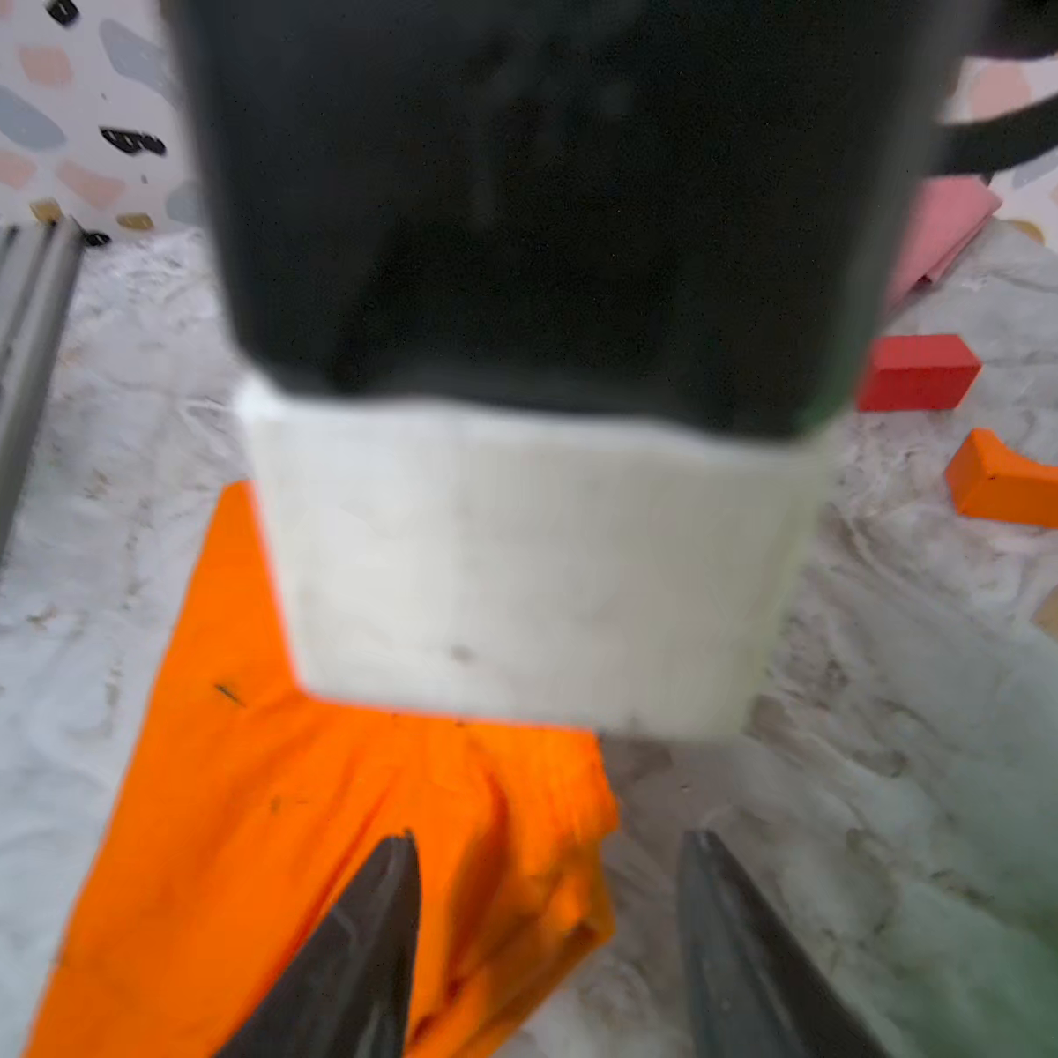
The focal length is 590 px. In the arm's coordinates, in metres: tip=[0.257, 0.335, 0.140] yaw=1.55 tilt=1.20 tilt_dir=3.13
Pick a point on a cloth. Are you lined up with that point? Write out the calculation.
Cloth: at (272, 780)
Where the gripper would land if lowered straight down: (561, 976)
Error right in the picture ≈ -0.108 m
Error up in the picture ≈ 0.055 m
Picture right, in the arm's axes = (cos(yaw), sin(yaw)) = (cos(1.55), sin(1.55)) = (0.021, 1.000)
Picture up, in the arm's axes = (-sin(yaw), cos(yaw)) = (-1.000, 0.021)
Move = error right * picture right + error up * picture up = -0.108 * (0.021, 1.000) + 0.055 * (-1.000, 0.021) = (-0.057, -0.107) m
New position = tip + move = (0.257, 0.335) + (-0.057, -0.107) = (0.200, 0.228) m
Distance to move = sqrt((-0.057)^2 + (-0.107)^2) = 0.121 m
Lined up (within 0.02 m)? 0.121 >= 0.02, so no
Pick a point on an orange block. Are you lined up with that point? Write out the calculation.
Orange block: at (1007, 487)
Where the gripper would land if lowered straight down: (561, 976)
Error right in the picture ≈ 0.209 m
Error up in the picture ≈ 0.175 m
Picture right, in the arm's axes = (cos(yaw), sin(yaw)) = (cos(1.55), sin(1.55)) = (0.021, 1.000)
Picture up, in the arm's axes = (-sin(yaw), cos(yaw)) = (-1.000, 0.021)
Move = error right * picture right + error up * picture up = 0.209 * (0.021, 1.000) + 0.175 * (-1.000, 0.021) = (-0.171, 0.213) m
New position = tip + move = (0.257, 0.335) + (-0.171, 0.213) = (0.086, 0.548) m
Distance to move = sqrt((-0.171)^2 + 0.213^2) = 0.273 m
Lined up (within 0.02 m)? 0.273 >= 0.02, so no
